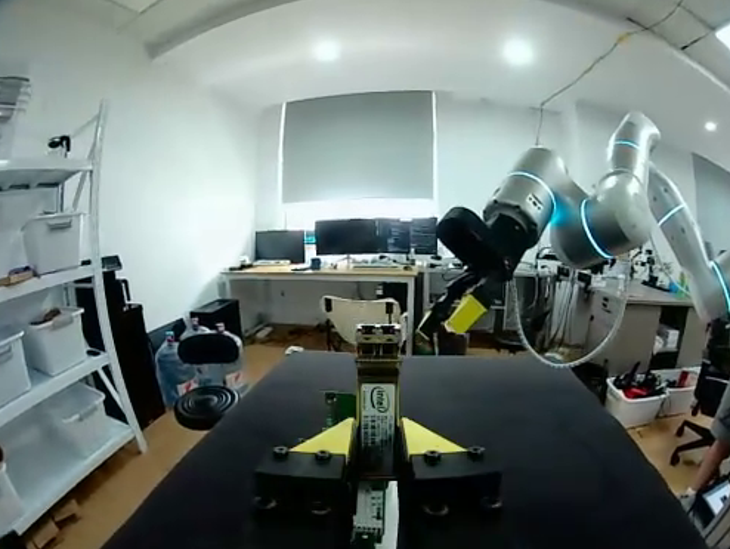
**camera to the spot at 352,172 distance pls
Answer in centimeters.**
312.3 cm

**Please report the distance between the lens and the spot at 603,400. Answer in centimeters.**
138.0 cm

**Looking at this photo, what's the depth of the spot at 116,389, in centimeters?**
115.0 cm

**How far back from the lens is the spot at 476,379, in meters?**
0.584 m

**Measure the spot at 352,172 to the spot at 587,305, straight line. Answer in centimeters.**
250.7 cm

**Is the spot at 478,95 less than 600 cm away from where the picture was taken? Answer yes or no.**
yes

